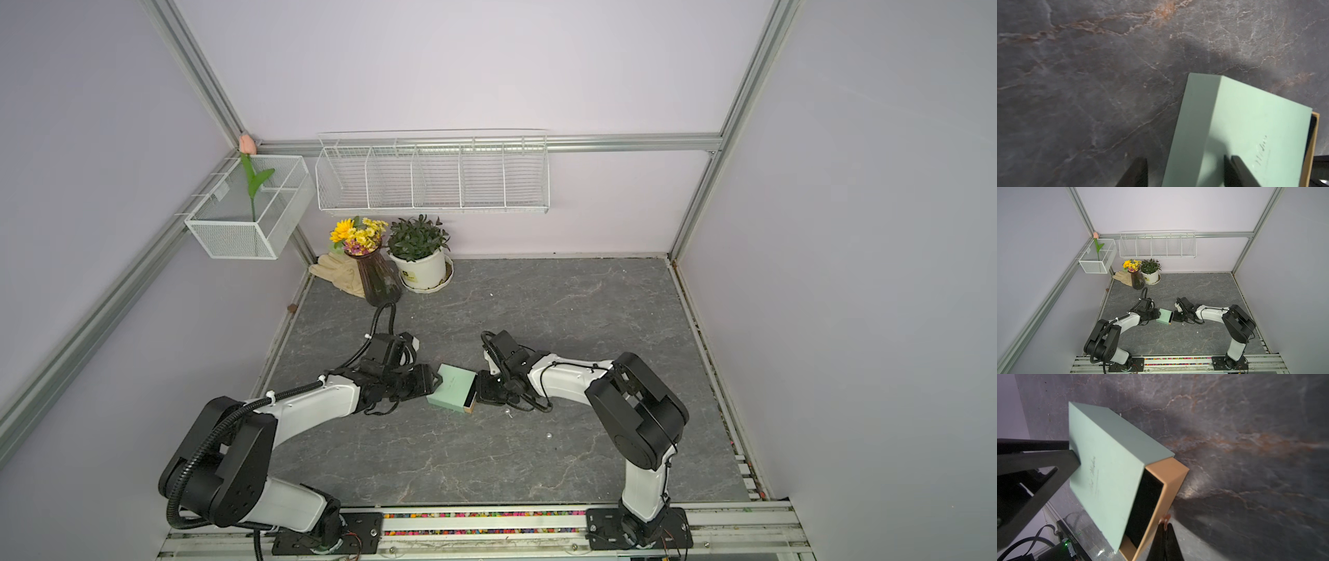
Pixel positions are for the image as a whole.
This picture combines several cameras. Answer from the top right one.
The gripper's remaining advance to be level with the jewelry box seen at 1255,124 is 1.8 centimeters.
Seen from the wrist camera, the jewelry box seen at 1255,124 is offset from the fingertips by 4.4 centimeters right.
